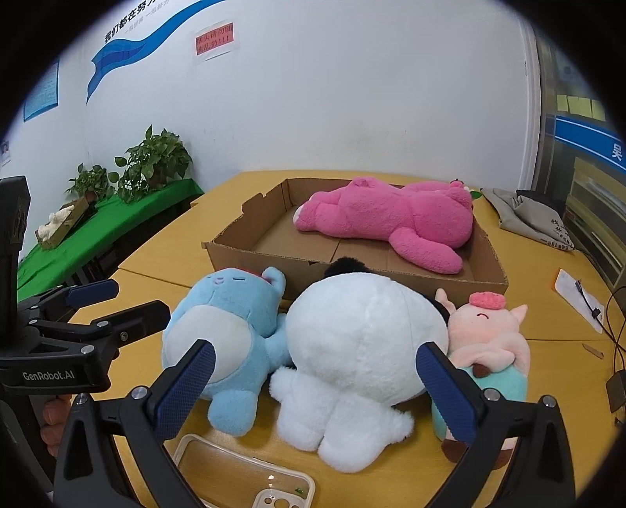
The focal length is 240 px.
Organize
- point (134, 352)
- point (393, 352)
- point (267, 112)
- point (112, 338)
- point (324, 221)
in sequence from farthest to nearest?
point (267, 112)
point (324, 221)
point (134, 352)
point (393, 352)
point (112, 338)

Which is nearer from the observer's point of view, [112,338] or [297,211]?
[112,338]

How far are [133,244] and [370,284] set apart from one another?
1.302 metres

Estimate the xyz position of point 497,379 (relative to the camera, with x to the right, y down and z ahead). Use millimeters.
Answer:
(157, 94, 146)

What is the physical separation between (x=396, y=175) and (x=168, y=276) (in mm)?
903

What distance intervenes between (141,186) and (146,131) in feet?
1.084

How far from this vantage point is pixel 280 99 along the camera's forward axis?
839 mm

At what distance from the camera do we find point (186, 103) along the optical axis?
2.989 feet

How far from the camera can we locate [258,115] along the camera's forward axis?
0.905m

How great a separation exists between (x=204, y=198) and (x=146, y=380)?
2.447ft

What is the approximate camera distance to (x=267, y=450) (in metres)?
0.194

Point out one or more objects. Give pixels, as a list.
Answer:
- grey cloth bag [527, 218]
- clear phone case [250, 478]

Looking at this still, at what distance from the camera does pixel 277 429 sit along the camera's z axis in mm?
214

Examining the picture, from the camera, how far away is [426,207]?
0.389 meters

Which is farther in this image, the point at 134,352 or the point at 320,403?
the point at 134,352

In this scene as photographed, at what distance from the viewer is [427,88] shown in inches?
25.63

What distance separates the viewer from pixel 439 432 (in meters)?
0.171

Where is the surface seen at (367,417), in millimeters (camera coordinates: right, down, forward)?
(42, 119, 165)
